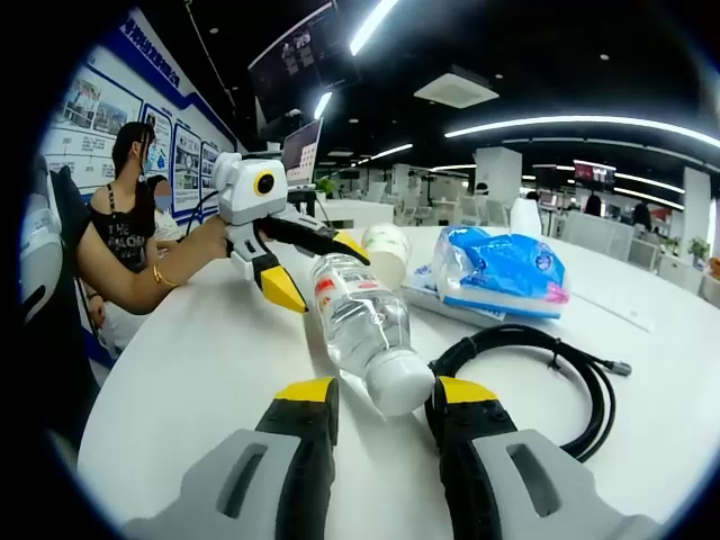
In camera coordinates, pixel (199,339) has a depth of 0.174 meters.
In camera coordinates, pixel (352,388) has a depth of 0.145 meters.
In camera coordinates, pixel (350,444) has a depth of 0.103 meters.
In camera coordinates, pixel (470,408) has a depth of 0.079 meters.
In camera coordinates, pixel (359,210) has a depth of 2.094 meters.
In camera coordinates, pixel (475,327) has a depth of 0.218 meters.
